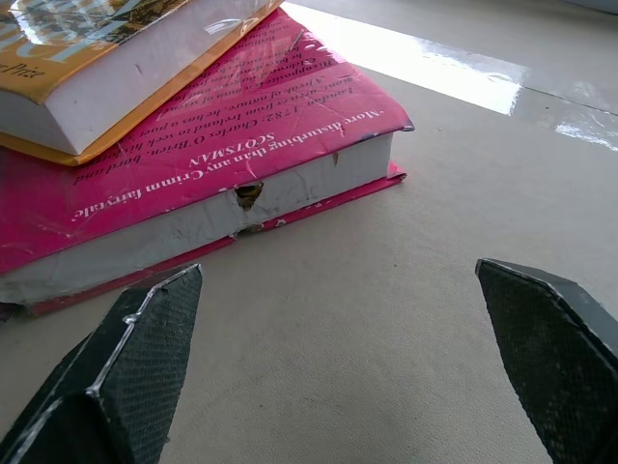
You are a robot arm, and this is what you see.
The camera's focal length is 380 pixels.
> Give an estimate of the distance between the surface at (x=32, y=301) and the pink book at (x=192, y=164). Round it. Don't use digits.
seven centimetres
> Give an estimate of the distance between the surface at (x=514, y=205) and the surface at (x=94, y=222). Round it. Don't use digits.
sixteen centimetres
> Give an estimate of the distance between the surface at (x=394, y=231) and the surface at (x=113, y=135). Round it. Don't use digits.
twelve centimetres
